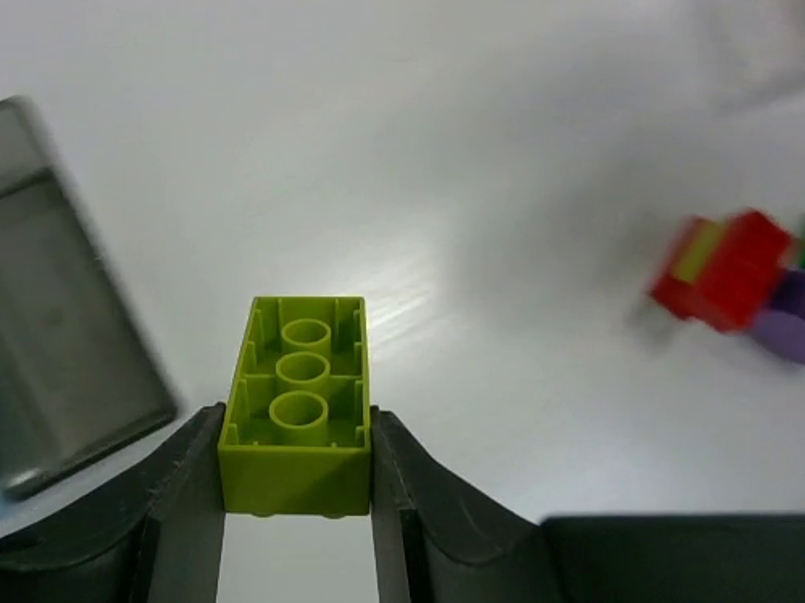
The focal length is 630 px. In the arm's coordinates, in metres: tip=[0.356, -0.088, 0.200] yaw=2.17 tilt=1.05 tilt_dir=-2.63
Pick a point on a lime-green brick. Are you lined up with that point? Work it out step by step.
Lime-green brick: pixel (294, 450)
Spot straight below the gripper: (298, 421)
Error right in the image ≈ -0.002 m
Error up in the image ≈ -0.007 m
Image right, in the arm's axes = (cos(yaw), sin(yaw)) = (cos(2.17), sin(2.17)) = (-0.564, 0.826)
Image up, in the arm's axes = (-sin(yaw), cos(yaw)) = (-0.826, -0.564)
Move = error right × image right + error up × image up = -0.002 × (-0.564, 0.826) + (-0.007) × (-0.826, -0.564) = (0.007, 0.002) m
Target = tip + move = (0.356, -0.088) + (0.007, 0.002) = (0.363, -0.086) m
Length of the move = √(0.007² + 0.002²) = 0.007 m
Lined up (within 0.02 m)? 0.007 < 0.02, so yes
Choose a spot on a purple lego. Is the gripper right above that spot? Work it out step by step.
Purple lego: pixel (796, 326)
Spot straight below the gripper: (298, 421)
Error right in the image ≈ 0.307 m
Error up in the image ≈ 0.061 m
Image right, in the arm's axes = (cos(yaw), sin(yaw)) = (cos(2.17), sin(2.17)) = (-0.564, 0.826)
Image up, in the arm's axes = (-sin(yaw), cos(yaw)) = (-0.826, -0.564)
Move = error right × image right + error up × image up = 0.307 × (-0.564, 0.826) + 0.061 × (-0.826, -0.564) = (-0.224, 0.219) m
Target = tip + move = (0.356, -0.088) + (-0.224, 0.219) = (0.132, 0.131) m
Length of the move = √((-0.224)² + 0.219²) = 0.313 m
Lined up (within 0.02 m)? 0.313 ≥ 0.02, so no
